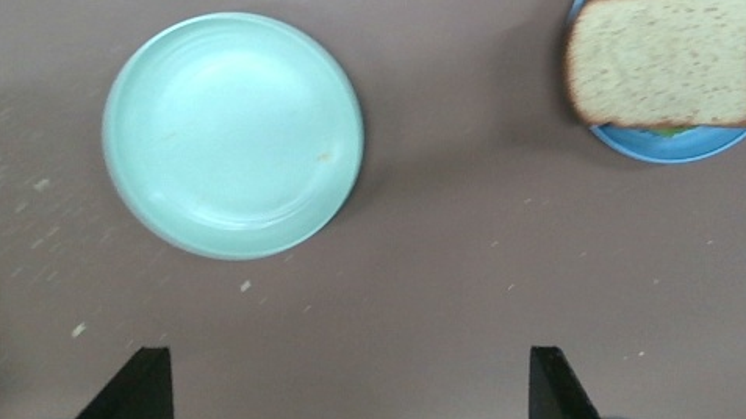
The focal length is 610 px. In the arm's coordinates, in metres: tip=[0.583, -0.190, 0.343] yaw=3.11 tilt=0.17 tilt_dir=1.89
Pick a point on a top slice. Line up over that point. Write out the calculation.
Top slice: at (662, 53)
Going straight down, the gripper lands at: (352, 107)
Offset right in the picture ≈ 0.229 m
Offset up in the picture ≈ 0.041 m
Picture right, in the arm's axes = (cos(yaw), sin(yaw)) = (cos(3.11), sin(3.11)) = (-1.000, 0.032)
Picture up, in the arm's axes = (-sin(yaw), cos(yaw)) = (-0.032, -1.000)
Move = offset right × picture right + offset up × picture up = 0.229 × (-1.000, 0.032) + 0.041 × (-0.032, -1.000) = (-0.230, -0.034) m
Target = tip + move = (0.583, -0.190) + (-0.230, -0.034) = (0.353, -0.224) m
Length of the move = √((-0.230)² + (-0.034)²) = 0.232 m
Lined up to begin with (within 0.02 m)? 0.232 ≥ 0.02, so no
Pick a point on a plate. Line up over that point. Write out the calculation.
Plate: at (232, 130)
Going straight down, the gripper lands at: (352, 107)
Offset right in the picture ≈ -0.098 m
Offset up in the picture ≈ -0.018 m
Picture right, in the arm's axes = (cos(yaw), sin(yaw)) = (cos(3.11), sin(3.11)) = (-1.000, 0.032)
Picture up, in the arm's axes = (-sin(yaw), cos(yaw)) = (-0.032, -1.000)
Move = offset right × picture right + offset up × picture up = -0.098 × (-1.000, 0.032) + (-0.018) × (-0.032, -1.000) = (0.099, 0.015) m
Target = tip + move = (0.583, -0.190) + (0.099, 0.015) = (0.682, -0.175) m
Length of the move = √(0.099² + 0.015²) = 0.100 m
Lined up to begin with (within 0.02 m)? 0.100 ≥ 0.02, so no
